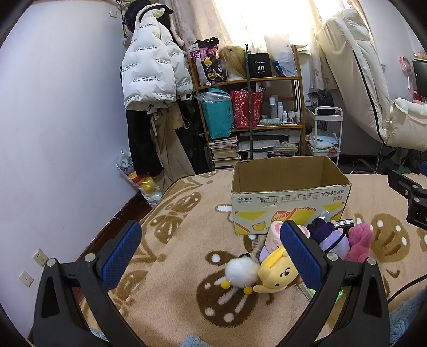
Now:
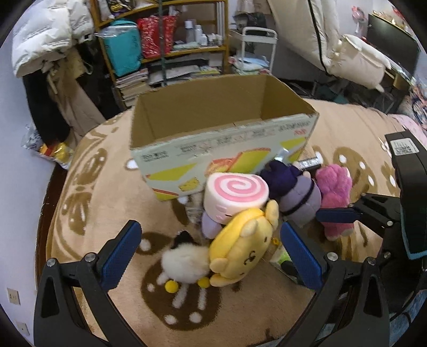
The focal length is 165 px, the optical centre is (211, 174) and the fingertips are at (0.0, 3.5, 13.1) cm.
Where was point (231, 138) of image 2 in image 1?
[289, 197]
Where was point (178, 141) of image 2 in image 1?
[259, 193]
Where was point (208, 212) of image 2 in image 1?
[267, 246]
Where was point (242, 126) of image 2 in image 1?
[297, 191]
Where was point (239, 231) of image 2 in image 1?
[282, 252]
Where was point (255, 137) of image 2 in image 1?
[304, 199]
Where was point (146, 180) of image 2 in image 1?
[233, 216]
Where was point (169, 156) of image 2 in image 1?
[252, 202]
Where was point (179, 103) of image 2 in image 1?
[262, 173]
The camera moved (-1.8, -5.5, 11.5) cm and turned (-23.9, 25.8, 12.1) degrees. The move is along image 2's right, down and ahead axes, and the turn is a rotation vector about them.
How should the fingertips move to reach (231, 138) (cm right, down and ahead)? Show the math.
Same point in image 1: (289, 197)
Lens distortion: too large to triangulate
Estimated depth ≈ 17.1 cm
Right of the camera = (x - centre x) × depth / focal length = (231 - 211) × 17.1 / 165 = 2.1 cm
Down from the camera = (y - centre y) × depth / focal length = (138 - 174) × 17.1 / 165 = -3.7 cm
Offset = (right, down, depth) - fingertips = (2.1, -3.7, 17.1) - (0.0, 3.5, 13.1) = (2.1, -7.2, 4.0) cm
If I closed now, would that point be between the fingertips? no
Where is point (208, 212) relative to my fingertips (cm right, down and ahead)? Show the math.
Same point in image 1: (267, 246)
Lens distortion: too large to triangulate
Estimated depth ≈ 21.1 cm
Right of the camera ≈ -0.3 cm
Down from the camera ≈ 5.0 cm
Offset = (right, down, depth) - fingertips = (-0.3, 5.0, 21.1) - (0.0, 3.5, 13.1) = (-0.3, 1.5, 8.0) cm
If I closed now, would that point be between the fingertips? no
